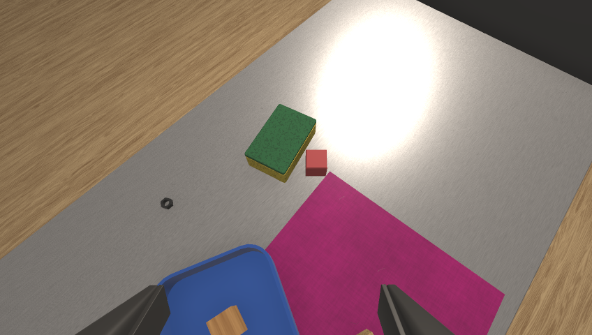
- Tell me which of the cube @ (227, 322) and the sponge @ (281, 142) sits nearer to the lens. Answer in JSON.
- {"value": "cube"}
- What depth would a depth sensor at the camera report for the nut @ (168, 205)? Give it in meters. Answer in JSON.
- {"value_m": 0.427}
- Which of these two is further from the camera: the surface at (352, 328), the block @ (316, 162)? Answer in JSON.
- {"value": "block @ (316, 162)"}
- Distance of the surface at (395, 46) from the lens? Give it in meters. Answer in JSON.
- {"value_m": 0.577}
